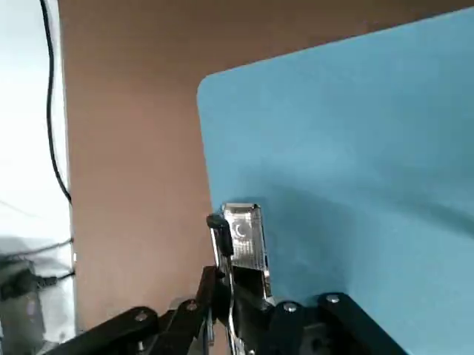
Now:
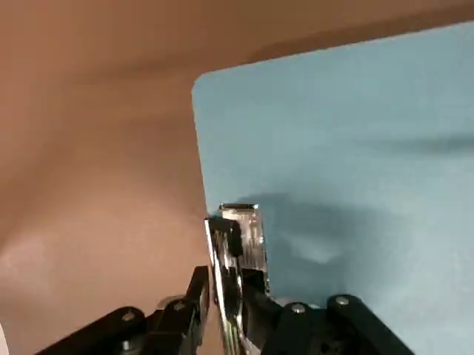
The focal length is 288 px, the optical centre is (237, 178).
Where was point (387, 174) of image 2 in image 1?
out of view
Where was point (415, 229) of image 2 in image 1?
out of view
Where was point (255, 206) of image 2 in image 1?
moved
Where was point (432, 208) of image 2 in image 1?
out of view
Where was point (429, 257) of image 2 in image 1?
out of view
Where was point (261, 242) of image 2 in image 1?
moved
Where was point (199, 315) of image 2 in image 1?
on the gripper
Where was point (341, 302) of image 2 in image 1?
on the gripper
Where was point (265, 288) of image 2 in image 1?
moved
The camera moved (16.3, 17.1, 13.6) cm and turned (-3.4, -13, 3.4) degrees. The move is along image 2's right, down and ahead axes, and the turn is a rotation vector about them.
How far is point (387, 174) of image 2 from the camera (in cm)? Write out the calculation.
In image 1: out of view, so can't triangulate
Estimated depth ≈ 11.9 cm
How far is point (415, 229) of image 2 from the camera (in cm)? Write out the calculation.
In image 1: out of view, so can't triangulate
Estimated depth ≈ 11.8 cm
